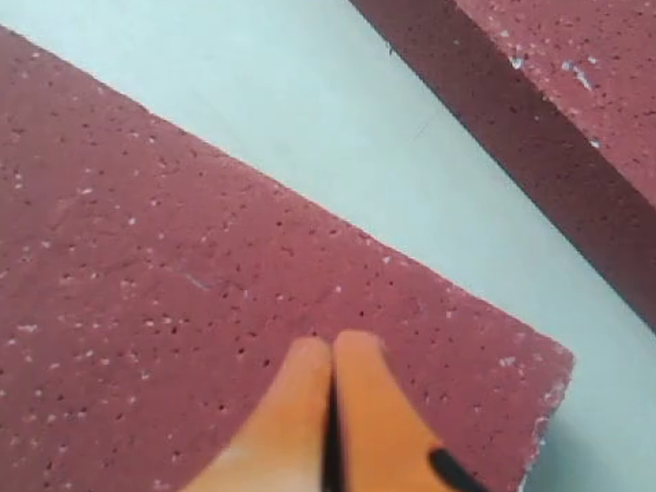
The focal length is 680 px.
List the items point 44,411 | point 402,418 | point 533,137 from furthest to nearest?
point 533,137, point 44,411, point 402,418

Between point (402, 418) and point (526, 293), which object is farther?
point (526, 293)

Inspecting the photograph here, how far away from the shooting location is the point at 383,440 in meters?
0.083

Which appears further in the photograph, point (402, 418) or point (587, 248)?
point (587, 248)

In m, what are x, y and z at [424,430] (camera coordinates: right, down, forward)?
(0.012, 0.023, 0.087)

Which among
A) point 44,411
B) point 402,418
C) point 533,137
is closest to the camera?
point 402,418

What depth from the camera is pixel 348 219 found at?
0.824 feet

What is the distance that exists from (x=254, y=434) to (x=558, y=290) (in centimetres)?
19.3

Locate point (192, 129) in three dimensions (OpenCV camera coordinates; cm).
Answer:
(-5.0, -4.4, 25.3)

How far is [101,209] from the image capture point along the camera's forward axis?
187mm

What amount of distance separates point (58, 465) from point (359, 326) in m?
0.083

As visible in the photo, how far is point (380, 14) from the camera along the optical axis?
0.263m

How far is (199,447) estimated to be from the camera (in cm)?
17.6

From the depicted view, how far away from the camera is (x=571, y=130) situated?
21.9cm

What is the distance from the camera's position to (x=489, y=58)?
0.228 meters

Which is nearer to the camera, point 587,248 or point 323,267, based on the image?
point 323,267

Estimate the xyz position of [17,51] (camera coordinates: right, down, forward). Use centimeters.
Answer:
(-8.8, -5.5, 19.4)

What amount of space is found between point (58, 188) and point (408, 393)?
0.110 m

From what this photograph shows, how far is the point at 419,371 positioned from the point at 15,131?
12.9cm

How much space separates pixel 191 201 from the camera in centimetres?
19.0

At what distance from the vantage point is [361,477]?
0.076m

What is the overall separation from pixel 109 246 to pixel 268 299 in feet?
0.148

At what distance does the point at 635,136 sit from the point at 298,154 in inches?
4.59
